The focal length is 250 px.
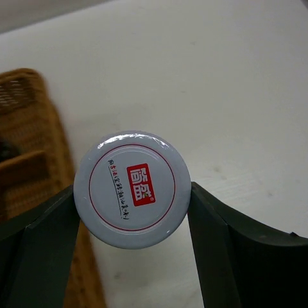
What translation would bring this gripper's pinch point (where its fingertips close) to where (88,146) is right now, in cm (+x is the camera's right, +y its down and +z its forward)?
(-7.7, -3.1, 19.0)

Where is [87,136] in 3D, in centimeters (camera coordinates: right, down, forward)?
(-9.2, -2.4, 34.4)

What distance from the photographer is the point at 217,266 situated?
88 mm

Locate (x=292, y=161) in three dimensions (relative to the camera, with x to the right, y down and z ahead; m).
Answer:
(0.170, 0.009, 0.316)

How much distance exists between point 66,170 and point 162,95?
172mm

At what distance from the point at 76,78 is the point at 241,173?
0.274 meters

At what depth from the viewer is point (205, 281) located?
10.6 centimetres

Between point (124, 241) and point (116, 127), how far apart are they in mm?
240

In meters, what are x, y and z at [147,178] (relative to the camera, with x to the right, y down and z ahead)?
(-0.003, 0.012, 0.127)

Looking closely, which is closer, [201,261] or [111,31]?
[201,261]

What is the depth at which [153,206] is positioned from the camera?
0.126m

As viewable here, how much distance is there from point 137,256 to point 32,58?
346 millimetres

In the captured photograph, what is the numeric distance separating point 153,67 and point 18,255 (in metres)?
0.349

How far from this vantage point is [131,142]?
0.427 feet

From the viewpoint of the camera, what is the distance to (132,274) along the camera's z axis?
0.280 meters

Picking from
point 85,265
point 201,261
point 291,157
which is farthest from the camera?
point 291,157

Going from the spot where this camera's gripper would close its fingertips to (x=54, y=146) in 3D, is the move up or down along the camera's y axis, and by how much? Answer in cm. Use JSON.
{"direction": "up", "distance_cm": 2.9}

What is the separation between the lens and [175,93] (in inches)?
14.20

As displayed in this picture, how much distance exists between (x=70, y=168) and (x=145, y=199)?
0.205 meters

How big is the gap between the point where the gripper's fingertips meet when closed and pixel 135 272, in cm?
17.4

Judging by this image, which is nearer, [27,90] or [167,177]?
[167,177]

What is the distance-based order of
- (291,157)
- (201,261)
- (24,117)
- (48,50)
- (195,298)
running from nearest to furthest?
(201,261) < (195,298) < (291,157) < (24,117) < (48,50)

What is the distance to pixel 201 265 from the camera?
0.367ft

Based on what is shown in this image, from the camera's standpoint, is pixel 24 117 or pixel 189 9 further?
pixel 189 9

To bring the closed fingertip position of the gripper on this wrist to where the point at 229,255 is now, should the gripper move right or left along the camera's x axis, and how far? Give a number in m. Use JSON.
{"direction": "right", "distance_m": 0.034}

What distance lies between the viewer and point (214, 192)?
30.8 centimetres

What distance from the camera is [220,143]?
0.330 metres
